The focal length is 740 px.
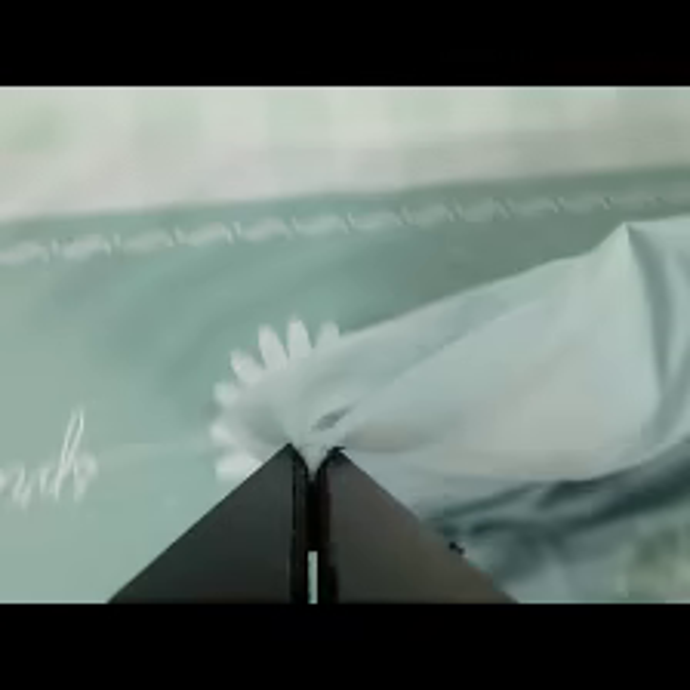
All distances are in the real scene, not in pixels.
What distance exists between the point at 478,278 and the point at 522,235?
0.042m

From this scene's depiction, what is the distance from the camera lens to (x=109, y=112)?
0.439 metres

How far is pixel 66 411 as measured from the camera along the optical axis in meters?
0.422

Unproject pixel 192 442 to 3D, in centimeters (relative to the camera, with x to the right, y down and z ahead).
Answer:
(-7.5, 5.0, 43.2)

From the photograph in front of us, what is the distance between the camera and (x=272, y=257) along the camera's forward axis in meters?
0.448

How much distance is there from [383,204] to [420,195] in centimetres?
2.5

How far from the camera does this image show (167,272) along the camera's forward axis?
0.436m

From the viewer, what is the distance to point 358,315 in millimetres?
454

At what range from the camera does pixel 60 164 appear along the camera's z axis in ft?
1.416

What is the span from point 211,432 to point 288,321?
80 mm

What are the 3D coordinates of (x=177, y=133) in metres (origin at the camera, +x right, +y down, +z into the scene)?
(-0.087, -0.134, 0.445)

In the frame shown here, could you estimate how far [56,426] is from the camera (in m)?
0.421

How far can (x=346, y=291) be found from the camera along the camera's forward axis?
0.454 m

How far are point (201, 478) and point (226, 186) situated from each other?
0.576 ft

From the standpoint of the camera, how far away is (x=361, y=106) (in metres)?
0.468

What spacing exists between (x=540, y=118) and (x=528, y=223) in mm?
72

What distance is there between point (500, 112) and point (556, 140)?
42 millimetres

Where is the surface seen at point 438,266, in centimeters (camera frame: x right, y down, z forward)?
(7.4, -5.7, 46.7)
